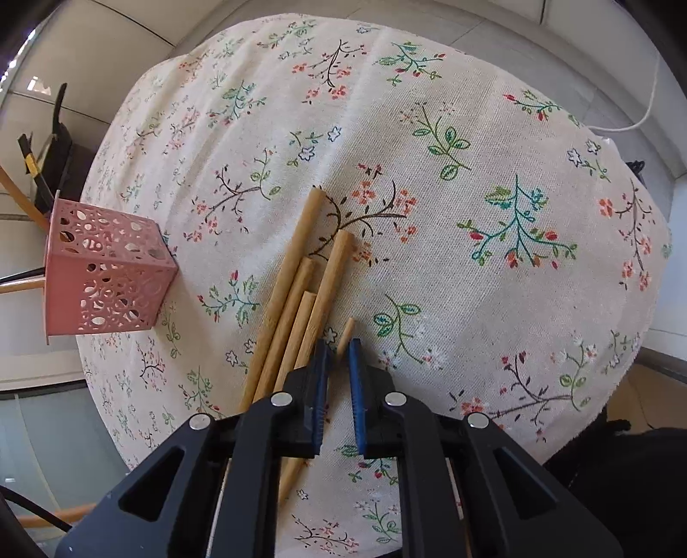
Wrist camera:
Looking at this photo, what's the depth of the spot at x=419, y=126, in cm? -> 11.1 centimeters
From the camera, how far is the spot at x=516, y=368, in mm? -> 94 millimeters
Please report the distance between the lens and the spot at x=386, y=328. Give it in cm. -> 11.7 centimeters
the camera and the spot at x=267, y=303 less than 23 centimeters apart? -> yep
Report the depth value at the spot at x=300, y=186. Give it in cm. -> 13.2 centimeters
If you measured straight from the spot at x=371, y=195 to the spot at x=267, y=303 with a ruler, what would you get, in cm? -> 7.6 centimeters
